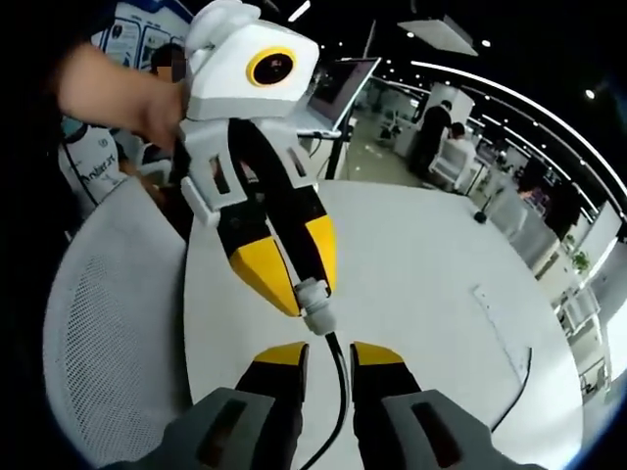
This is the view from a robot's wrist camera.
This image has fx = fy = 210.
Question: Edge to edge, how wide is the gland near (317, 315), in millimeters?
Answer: 16 mm

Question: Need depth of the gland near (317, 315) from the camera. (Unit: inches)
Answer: 4.2 in

